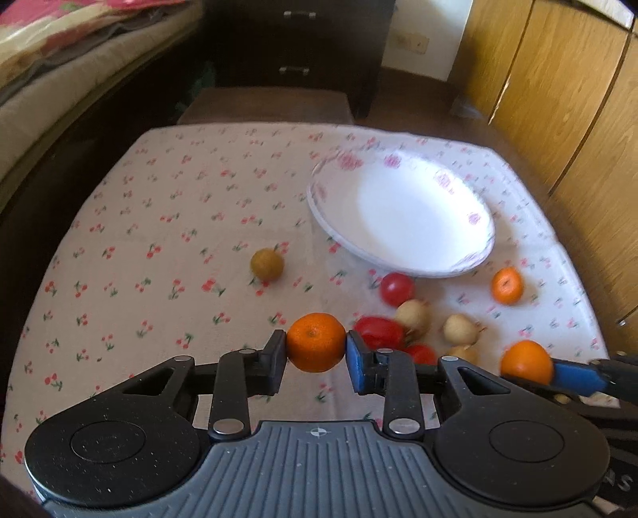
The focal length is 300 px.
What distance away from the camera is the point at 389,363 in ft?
0.319

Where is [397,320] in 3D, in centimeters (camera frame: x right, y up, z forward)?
(5.7, -3.6, 20.6)

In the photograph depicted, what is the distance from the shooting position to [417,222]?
0.959 ft

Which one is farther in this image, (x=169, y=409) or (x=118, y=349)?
(x=118, y=349)

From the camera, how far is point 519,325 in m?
0.234

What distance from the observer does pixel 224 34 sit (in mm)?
675

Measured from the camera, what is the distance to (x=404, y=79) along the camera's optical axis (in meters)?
1.155

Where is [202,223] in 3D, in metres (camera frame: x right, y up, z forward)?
(-0.108, 0.043, 0.264)

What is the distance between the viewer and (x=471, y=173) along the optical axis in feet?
1.243

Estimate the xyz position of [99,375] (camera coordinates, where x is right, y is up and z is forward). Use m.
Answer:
(-0.159, -0.076, 0.164)

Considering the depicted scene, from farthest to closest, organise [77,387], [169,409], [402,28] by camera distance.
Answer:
[402,28] → [77,387] → [169,409]

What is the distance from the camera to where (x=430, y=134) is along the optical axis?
994mm

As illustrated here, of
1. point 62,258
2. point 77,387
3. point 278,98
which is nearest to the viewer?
point 77,387

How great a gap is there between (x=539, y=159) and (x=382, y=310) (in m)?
0.869

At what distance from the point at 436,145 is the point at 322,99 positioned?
21.8 centimetres

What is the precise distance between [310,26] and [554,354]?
98.2cm

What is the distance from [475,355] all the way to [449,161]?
309 mm

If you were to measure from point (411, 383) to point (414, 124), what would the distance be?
3.851 ft

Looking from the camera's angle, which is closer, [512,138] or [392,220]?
[392,220]

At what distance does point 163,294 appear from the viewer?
0.700ft

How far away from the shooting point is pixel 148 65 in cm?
40.3

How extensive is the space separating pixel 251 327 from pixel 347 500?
179 mm

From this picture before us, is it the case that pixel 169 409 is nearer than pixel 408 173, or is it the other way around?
pixel 169 409
